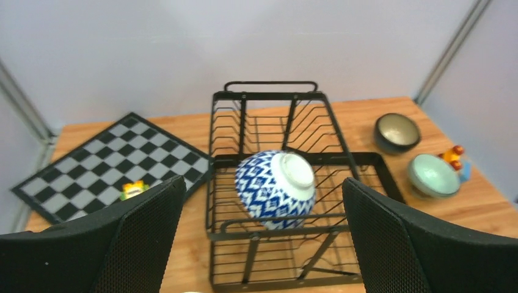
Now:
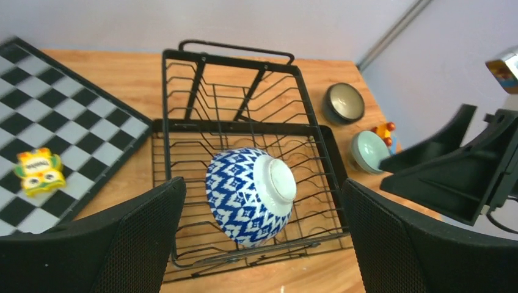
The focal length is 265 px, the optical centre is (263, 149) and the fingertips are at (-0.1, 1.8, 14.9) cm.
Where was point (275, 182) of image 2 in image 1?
[289, 170]
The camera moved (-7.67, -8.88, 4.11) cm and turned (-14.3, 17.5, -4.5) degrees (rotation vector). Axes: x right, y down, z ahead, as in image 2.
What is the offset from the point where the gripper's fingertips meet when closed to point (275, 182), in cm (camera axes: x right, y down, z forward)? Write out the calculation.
In image 1: (289, 170)
Lens distortion: small
Corrected for the turn = (289, 170) rotated by (14.3, -17.5, 4.5) degrees = (208, 101)
Parallax in y = 101 − 182 = -81 px
Pixels from centre = 101 − 149 = -48 px
Depth = (focal length × move down − pixels from centre × move ahead) ÷ parallax = (265 × (-8.88) − (-48) × 4.11) ÷ (-81) = (-2353.2 − (-197.28)) ÷ (-81) = -2155.92 ÷ (-81) = 26.6 cm
Right of the camera = (x − centre x) × depth ÷ focal length = (275 − 263) × 26.6 ÷ 265 = 1.2 cm
Down from the camera = (y − centre y) × depth ÷ focal length = (182 − 149) × 26.6 ÷ 265 = 3.3 cm
From the fingertips = (right, down, depth) − fingertips = (1.2, 3.3, 26.6) − (-0.1, 1.8, 14.9) = (1.3, 1.5, 11.7) cm
Between the fingers? no
